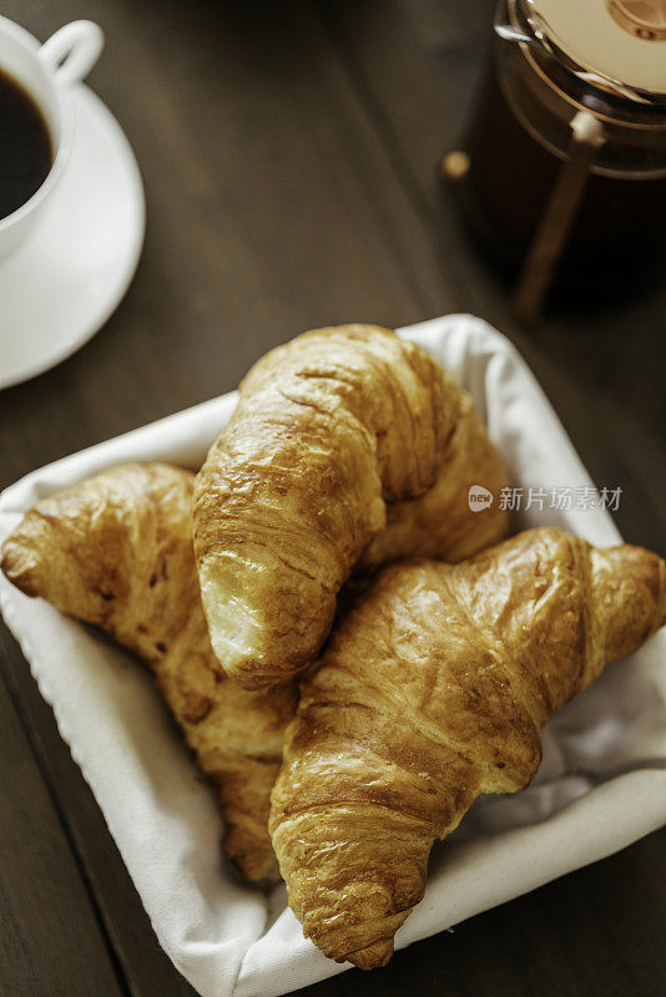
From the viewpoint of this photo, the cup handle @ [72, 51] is 60.4 cm away.
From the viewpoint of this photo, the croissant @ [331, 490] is 51.9 cm away.
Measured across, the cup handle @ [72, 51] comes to 2.6 cm.
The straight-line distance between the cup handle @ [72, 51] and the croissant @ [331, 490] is 22.2 cm.
